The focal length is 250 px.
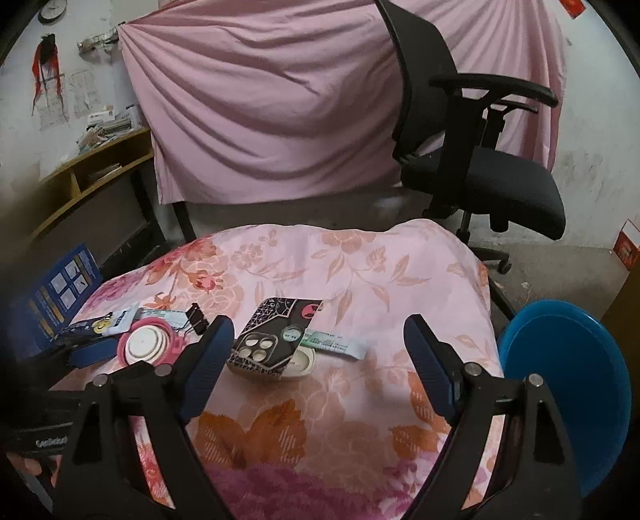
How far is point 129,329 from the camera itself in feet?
0.52

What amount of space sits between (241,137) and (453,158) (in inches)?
31.56

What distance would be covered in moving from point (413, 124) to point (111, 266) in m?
1.44

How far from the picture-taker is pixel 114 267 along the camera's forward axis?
987mm

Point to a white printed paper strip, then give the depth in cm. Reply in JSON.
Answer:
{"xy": [340, 344], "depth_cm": 16.3}

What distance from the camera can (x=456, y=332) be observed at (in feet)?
0.47

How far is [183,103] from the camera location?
0.78m

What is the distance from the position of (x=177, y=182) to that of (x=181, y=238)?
44.7 centimetres

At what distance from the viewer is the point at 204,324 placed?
184 mm

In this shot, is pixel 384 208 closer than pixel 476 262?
No

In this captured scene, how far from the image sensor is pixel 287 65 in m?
0.69

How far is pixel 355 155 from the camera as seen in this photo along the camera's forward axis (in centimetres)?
86.5

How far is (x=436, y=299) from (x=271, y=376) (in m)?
0.13

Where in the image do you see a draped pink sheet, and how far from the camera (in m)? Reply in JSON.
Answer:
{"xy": [260, 100], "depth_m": 0.776}

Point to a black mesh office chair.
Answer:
(480, 168)

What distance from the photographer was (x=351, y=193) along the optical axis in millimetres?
970

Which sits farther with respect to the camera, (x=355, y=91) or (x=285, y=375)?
(x=355, y=91)

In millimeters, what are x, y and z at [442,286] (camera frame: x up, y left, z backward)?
(-25, -100, -175)

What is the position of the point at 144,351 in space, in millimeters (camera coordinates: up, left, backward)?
(-73, 131, -144)

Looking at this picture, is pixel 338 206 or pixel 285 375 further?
pixel 338 206

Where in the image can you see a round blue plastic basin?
(568, 384)
